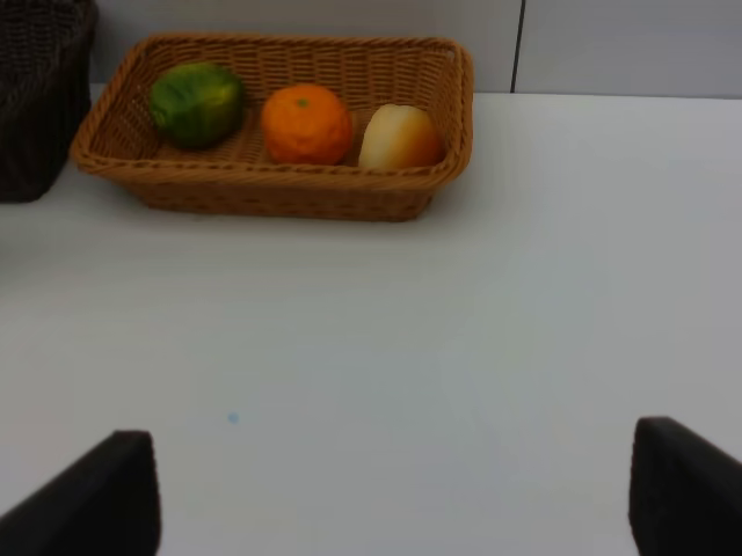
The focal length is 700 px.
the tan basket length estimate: 11.7 in
